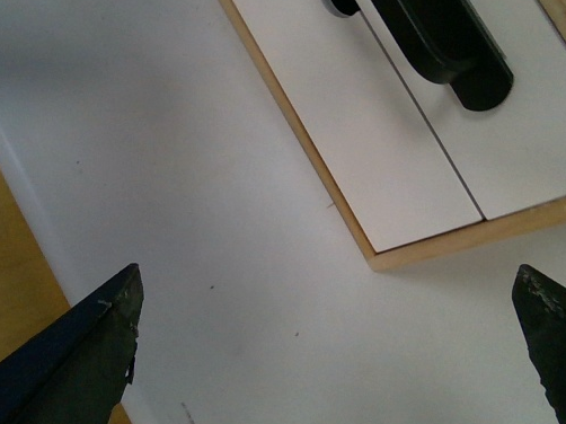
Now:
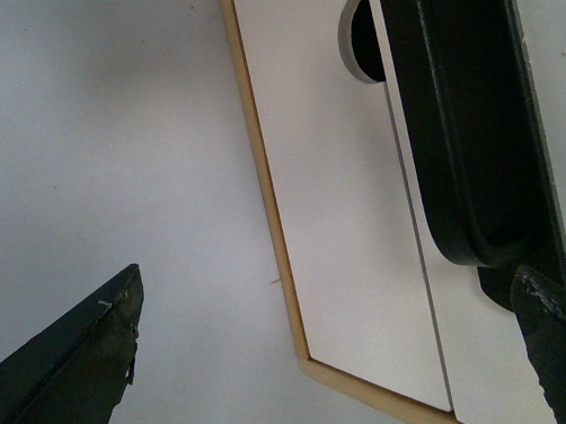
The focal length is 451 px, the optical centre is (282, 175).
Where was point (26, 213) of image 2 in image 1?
[140, 185]
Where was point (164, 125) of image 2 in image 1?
[214, 109]
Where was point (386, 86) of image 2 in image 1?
[361, 12]
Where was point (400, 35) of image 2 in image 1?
out of view
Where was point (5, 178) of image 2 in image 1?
[120, 165]
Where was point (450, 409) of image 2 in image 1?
[482, 217]
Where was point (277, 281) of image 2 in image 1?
[332, 205]
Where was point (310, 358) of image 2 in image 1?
[376, 253]
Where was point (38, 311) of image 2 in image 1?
[168, 251]
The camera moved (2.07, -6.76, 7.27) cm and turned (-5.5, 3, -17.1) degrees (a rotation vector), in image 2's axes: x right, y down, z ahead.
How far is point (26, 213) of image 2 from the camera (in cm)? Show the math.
Match in image 1: (140, 185)
Lens distortion: small
Without the rotation = (140, 185) rotated by (5.5, -3, 17.1) degrees = (123, 95)
Disparity in y = 95 - 213 = -118 px
Pixels from centre = 95 - 175 = -80 px
Depth = (focal length × move down - pixels from centre × move ahead) / disparity = (451 × (-6.76) - (-80) × 7.27) / (-118) = (-3048.76 - (-581.6)) / (-118) = -2467.16 / (-118) = 20.9 cm
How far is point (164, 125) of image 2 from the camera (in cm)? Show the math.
Match in image 1: (214, 109)
Lens distortion: small
Without the rotation = (214, 109) rotated by (5.5, -3, 17.1) degrees = (218, 43)
Disparity in y = 43 - 125 = -82 px
Pixels from centre = 43 - 175 = -132 px
Depth = (focal length × move down - pixels from centre × move ahead) / disparity = (451 × (-6.76) - (-132) × 7.27) / (-82) = (-3048.76 - (-959.64)) / (-82) = -2089.12 / (-82) = 25.5 cm
